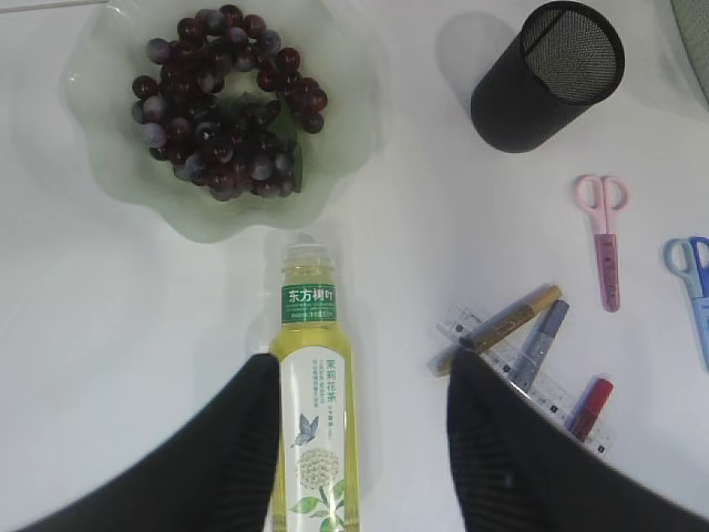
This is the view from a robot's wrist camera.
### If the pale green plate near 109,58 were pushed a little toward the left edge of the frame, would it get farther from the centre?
Yes

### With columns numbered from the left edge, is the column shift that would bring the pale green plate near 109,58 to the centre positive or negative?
Positive

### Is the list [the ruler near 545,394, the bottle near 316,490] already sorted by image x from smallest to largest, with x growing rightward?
No

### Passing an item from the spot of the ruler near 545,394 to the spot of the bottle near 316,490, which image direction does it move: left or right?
Left

